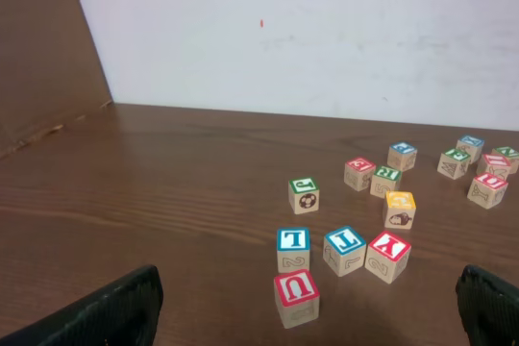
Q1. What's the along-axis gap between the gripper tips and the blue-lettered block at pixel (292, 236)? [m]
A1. Looks like 0.171 meters.

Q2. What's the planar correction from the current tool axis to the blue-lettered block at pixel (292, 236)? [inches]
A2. You'd move 0.5 inches to the left and 4.5 inches down.

